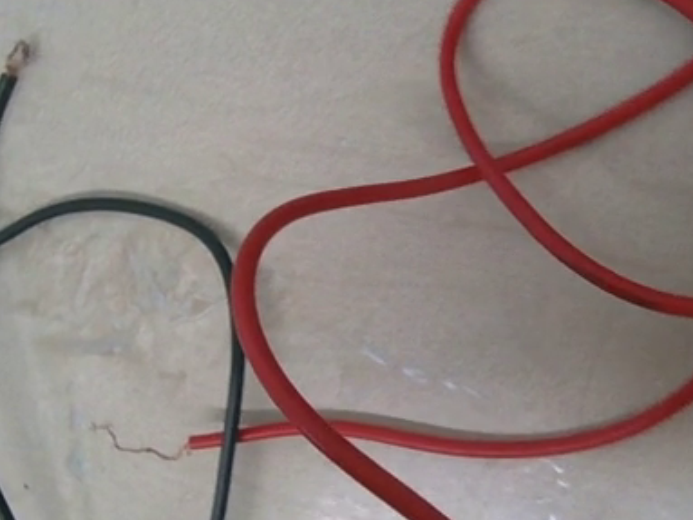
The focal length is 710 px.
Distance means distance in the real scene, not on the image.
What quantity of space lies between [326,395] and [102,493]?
78mm

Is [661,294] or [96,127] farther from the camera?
[96,127]

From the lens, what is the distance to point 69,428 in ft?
0.639

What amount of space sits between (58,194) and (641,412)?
14.9 centimetres

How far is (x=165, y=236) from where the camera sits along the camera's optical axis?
17.2cm

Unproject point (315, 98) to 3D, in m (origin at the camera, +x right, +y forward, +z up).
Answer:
(-0.006, 0.150, 0.032)

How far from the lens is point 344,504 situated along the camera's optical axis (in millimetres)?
153

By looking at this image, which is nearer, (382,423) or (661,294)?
(661,294)

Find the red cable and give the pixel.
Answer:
(572,249)

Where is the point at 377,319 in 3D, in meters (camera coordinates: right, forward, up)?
(0.006, 0.145, -0.012)

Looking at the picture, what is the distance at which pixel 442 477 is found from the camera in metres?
0.140

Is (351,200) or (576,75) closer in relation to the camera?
(576,75)

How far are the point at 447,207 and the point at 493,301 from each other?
0.020 m

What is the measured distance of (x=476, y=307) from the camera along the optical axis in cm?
13.4

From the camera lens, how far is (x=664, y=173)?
0.116m

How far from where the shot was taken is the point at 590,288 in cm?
12.3

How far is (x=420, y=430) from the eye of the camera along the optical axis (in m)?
0.142

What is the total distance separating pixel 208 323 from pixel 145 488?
0.049 metres
